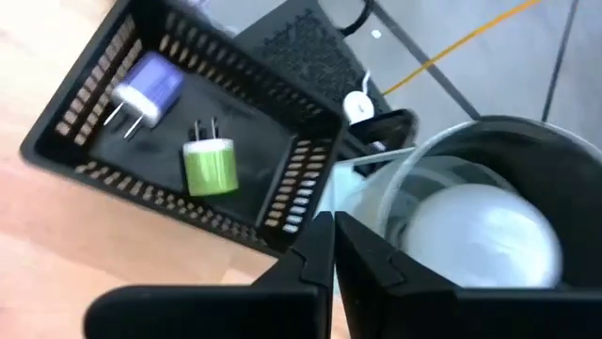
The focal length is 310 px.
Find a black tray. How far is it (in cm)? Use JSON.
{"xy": [232, 85], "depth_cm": 22.6}
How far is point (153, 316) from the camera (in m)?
0.036
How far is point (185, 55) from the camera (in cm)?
20.6
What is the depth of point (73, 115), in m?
0.166
